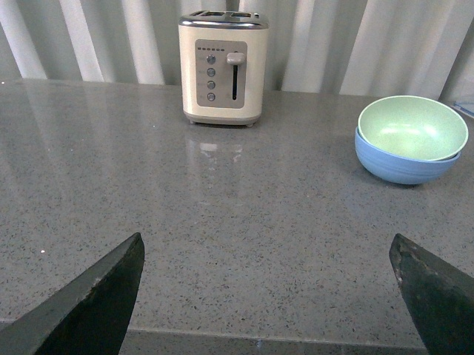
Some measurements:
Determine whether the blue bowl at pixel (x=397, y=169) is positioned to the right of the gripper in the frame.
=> yes
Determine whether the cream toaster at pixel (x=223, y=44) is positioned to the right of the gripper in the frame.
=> no
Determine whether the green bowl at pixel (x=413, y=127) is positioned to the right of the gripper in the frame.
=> yes
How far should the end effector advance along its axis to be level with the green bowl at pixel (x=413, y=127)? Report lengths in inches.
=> That'd be 13.5 inches.
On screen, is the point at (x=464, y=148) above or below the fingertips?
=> The point at (x=464, y=148) appears above the fingertips in the photo.
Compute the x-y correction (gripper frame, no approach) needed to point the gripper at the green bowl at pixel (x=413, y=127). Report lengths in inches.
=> Move the gripper 10.1 inches right and 3.1 inches down.
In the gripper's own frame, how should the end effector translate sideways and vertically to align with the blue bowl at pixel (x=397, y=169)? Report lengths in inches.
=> In the tool frame, pointing the fingers straight at the blue bowl at pixel (x=397, y=169) calls for a shift of 7.7 inches right and 4.1 inches down.
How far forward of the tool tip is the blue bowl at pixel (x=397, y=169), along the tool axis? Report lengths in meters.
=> Approx. 0.254 meters.
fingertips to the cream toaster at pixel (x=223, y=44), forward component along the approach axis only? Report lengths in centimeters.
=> Around 43.3 centimeters to go.
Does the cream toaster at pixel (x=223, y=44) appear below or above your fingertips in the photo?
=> The cream toaster at pixel (x=223, y=44) appears above the fingertips in the photo.
